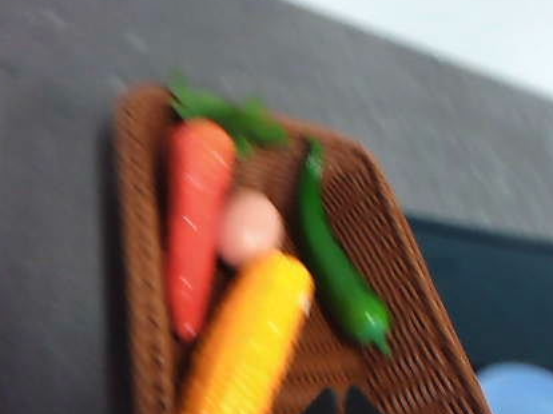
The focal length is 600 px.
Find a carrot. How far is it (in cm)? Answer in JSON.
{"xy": [194, 238], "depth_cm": 35.1}
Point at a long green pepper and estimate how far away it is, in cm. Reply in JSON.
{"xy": [339, 271], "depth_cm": 40.1}
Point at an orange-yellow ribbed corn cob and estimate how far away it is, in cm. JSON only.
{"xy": [245, 362], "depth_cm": 30.2}
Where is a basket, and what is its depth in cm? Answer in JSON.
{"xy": [425, 391], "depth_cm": 36.9}
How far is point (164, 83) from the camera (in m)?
0.506
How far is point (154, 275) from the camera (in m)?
0.295
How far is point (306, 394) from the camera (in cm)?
36.0
